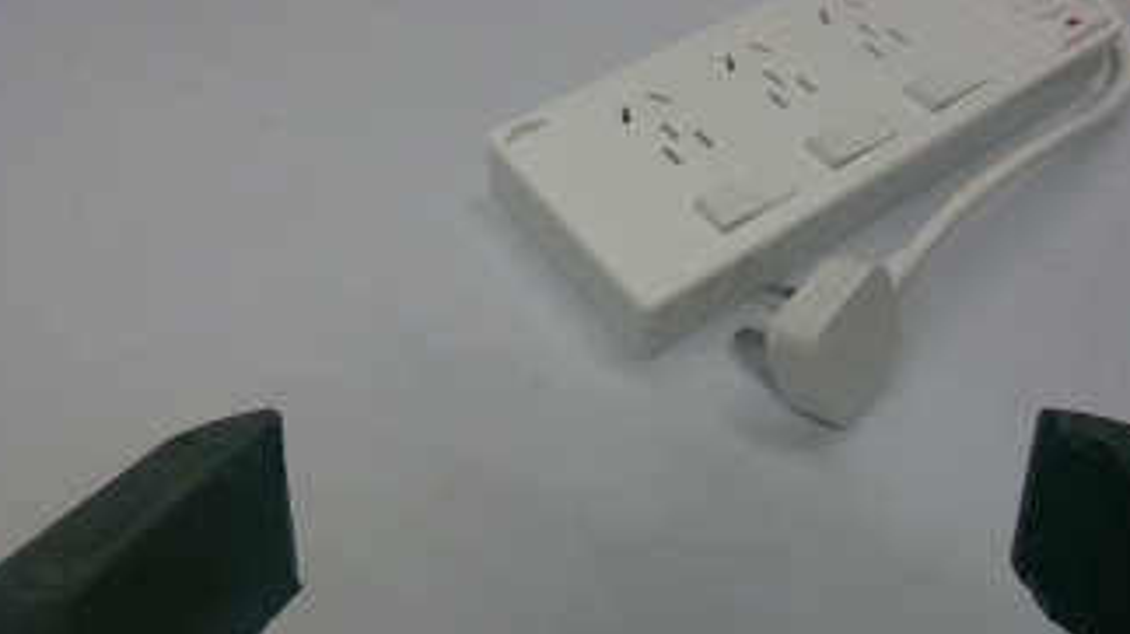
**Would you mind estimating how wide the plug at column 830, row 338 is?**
About 40 mm

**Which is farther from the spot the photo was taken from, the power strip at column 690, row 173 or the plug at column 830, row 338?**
The power strip

